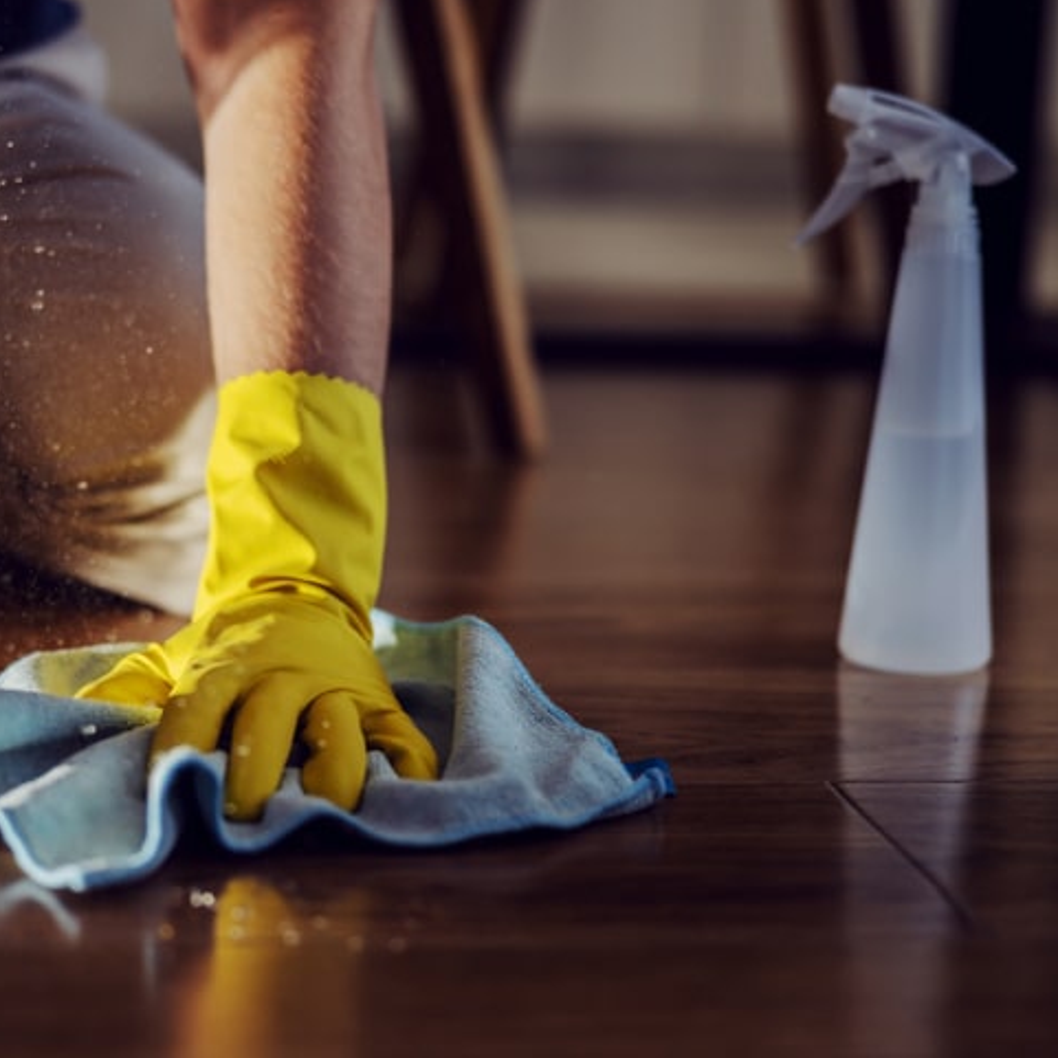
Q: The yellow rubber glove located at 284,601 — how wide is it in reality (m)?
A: 0.12 m
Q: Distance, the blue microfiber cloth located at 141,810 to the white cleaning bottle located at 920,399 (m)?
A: 0.44 m
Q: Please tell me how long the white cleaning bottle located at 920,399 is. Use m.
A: 0.25 m
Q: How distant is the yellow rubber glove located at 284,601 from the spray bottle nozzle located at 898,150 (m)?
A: 0.35 m
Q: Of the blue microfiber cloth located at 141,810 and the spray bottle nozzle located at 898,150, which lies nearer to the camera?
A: the blue microfiber cloth
